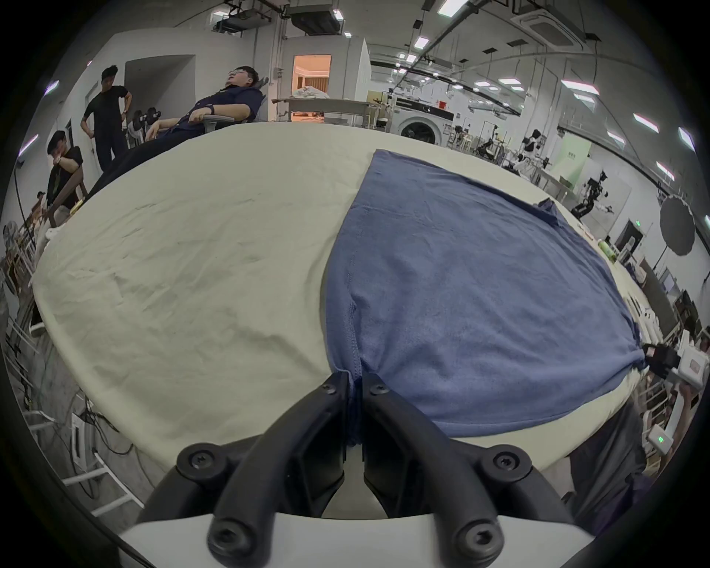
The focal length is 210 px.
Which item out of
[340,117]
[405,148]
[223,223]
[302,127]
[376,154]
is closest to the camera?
[223,223]

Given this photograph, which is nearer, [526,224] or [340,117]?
[526,224]

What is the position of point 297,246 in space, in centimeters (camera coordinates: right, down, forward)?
(-5.1, -3.4, 17.9)

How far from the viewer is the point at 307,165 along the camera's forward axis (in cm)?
32.6

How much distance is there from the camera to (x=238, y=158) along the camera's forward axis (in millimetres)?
343

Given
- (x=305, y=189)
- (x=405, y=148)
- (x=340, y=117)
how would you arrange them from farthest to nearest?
1. (x=340, y=117)
2. (x=405, y=148)
3. (x=305, y=189)

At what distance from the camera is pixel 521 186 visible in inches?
26.18

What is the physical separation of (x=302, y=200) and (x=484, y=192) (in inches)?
14.51

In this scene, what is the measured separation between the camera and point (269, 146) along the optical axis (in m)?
0.418

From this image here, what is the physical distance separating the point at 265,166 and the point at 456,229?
1.077 feet

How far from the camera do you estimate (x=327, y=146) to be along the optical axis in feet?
1.462

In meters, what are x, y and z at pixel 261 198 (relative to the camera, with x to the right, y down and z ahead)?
(-0.115, -0.106, 0.229)

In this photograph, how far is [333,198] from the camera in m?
0.248

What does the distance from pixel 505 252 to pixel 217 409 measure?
0.355 m

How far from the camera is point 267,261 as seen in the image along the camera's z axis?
0.161 m

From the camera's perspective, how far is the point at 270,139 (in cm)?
48.1

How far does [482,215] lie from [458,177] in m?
0.143

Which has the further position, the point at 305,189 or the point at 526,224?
the point at 526,224

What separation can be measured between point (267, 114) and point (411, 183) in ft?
22.401

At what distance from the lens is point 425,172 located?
1.176 feet

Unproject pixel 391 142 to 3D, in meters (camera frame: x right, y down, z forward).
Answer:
(0.126, -0.503, 0.624)

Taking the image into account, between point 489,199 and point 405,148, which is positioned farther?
point 405,148

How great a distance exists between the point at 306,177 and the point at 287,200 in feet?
0.268
